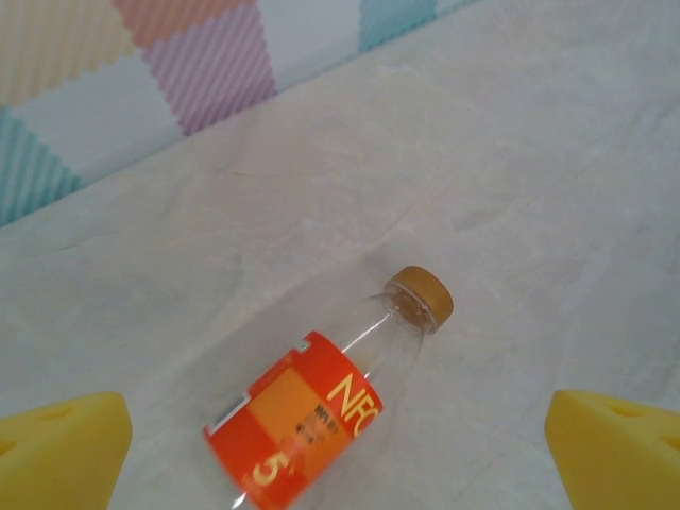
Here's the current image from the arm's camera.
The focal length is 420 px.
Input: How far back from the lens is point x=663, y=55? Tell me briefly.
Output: Seen from the camera, point x=663, y=55 lies at a depth of 35.9 cm.
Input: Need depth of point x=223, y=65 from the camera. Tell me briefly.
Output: From the viewpoint of this photo, point x=223, y=65 is 31.5 cm away.
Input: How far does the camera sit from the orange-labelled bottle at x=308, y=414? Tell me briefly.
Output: The orange-labelled bottle at x=308, y=414 lies at roughly 19.6 cm from the camera.
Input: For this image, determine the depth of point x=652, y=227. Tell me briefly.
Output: Point x=652, y=227 appears at a camera distance of 29.5 cm.
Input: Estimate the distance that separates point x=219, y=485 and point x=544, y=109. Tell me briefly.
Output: From point x=219, y=485 to point x=544, y=109 it is 36.1 cm.
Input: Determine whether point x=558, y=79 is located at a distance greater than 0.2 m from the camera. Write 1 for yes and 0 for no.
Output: 1
